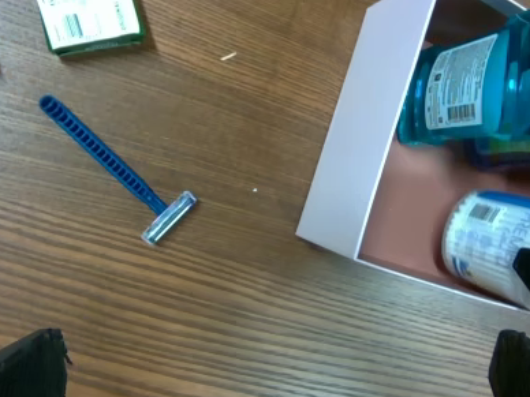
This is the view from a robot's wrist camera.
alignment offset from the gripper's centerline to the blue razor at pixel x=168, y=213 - left: 7.5 centimetres and down: 7.1 centimetres
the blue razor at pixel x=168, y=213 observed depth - 30.0 centimetres
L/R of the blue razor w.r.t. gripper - left
